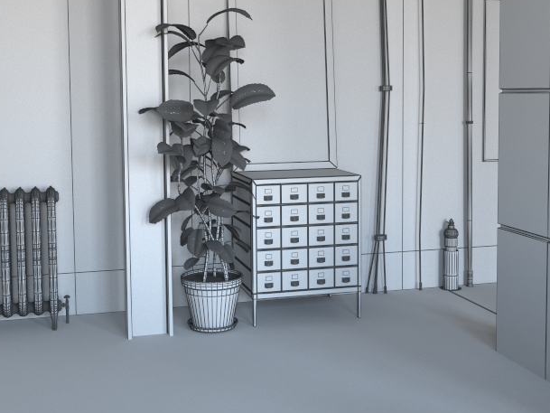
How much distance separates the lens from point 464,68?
21.3 ft

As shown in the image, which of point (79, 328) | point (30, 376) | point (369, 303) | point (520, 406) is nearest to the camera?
point (520, 406)

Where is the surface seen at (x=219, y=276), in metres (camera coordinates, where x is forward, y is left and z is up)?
(5.62, 0.39, -0.48)

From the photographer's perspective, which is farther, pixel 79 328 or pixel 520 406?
pixel 79 328

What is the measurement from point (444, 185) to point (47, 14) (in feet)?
11.1

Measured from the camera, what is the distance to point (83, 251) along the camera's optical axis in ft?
19.2

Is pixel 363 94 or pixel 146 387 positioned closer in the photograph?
pixel 146 387

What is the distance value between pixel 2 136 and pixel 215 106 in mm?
1833

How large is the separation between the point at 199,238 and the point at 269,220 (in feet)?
1.82

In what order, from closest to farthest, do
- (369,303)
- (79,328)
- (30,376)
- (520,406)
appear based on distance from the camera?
(520,406) < (30,376) < (79,328) < (369,303)

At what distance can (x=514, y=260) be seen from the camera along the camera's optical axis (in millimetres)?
4803

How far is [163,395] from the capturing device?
4.36m

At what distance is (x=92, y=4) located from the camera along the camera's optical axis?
5.63 metres

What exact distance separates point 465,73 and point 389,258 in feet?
5.34

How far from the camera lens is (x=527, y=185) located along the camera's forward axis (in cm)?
462

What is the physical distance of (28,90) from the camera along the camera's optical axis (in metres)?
5.59

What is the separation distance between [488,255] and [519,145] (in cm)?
227

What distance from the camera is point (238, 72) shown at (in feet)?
19.4

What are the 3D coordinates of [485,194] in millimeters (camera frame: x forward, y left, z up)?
(6702, -1744, 101)

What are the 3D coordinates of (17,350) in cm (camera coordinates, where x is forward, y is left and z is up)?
(510, 163, -91)

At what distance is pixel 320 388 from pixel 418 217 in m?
2.46

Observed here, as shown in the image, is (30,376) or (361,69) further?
(361,69)

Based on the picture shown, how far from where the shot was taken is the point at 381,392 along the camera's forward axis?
4.40 meters
